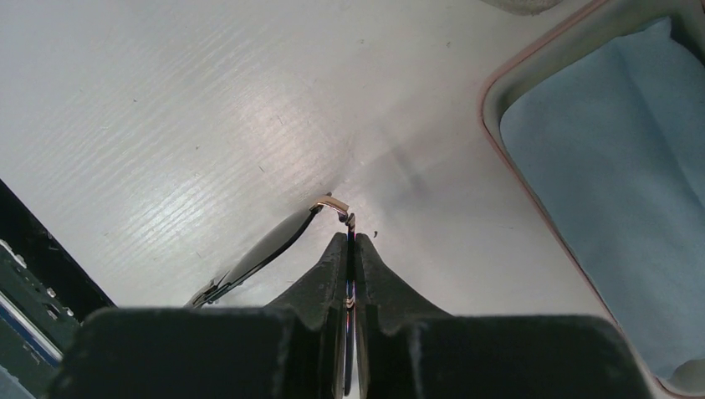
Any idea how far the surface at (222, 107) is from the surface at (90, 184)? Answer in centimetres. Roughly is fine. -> It comes to 10 cm.
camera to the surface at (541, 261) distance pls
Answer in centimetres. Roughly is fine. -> The depth is 16 cm.
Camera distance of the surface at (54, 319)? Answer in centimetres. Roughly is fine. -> 26 cm from the camera.
